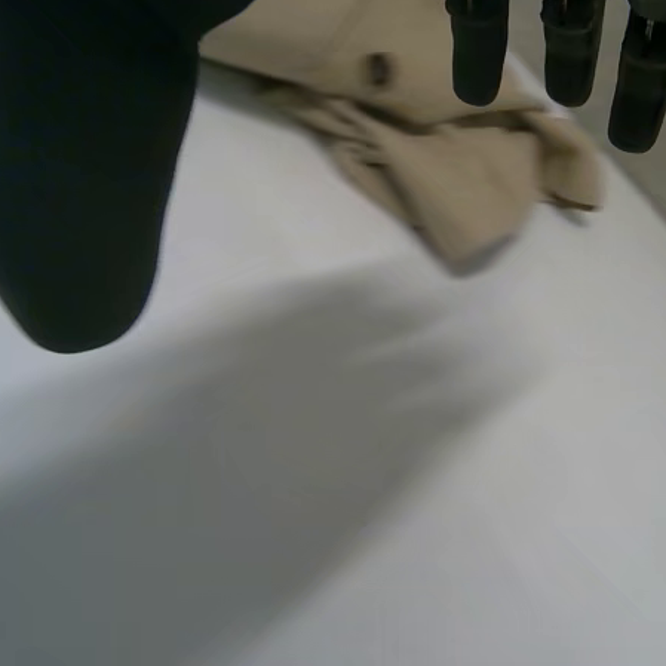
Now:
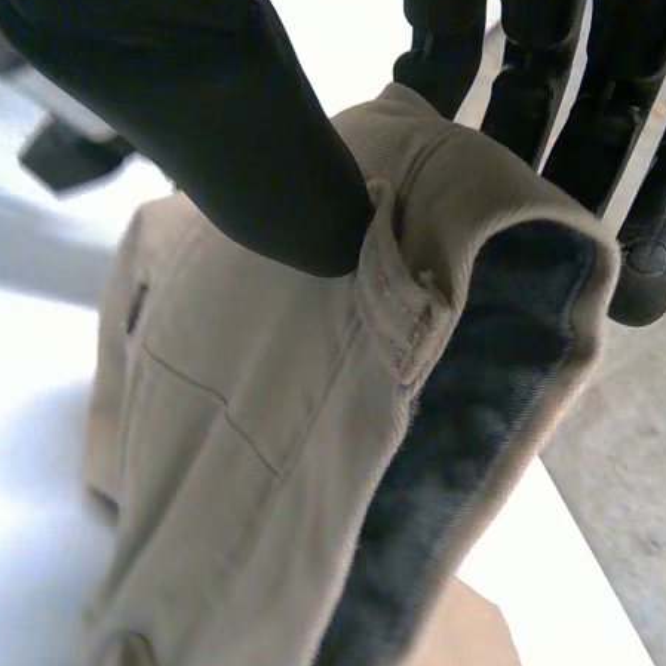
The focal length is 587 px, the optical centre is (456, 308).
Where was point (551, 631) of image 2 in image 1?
[639, 282]
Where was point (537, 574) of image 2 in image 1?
[613, 235]
